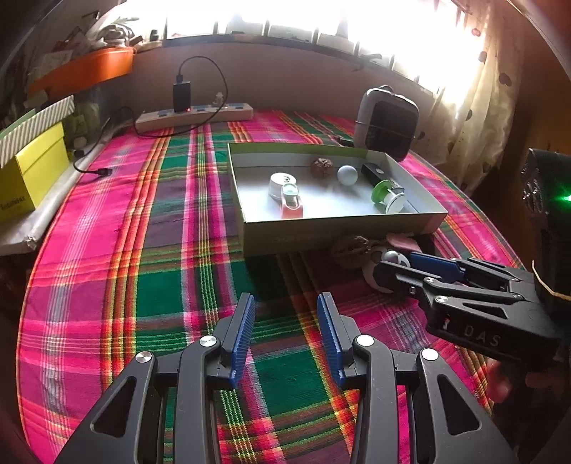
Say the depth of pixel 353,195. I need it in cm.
~25.8 cm
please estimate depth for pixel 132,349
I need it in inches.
~4.1 in
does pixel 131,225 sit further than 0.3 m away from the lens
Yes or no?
no
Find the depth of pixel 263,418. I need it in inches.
~3.7 in
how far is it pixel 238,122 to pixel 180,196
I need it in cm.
~27.4 cm
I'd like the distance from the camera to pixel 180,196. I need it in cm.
~21.2 cm
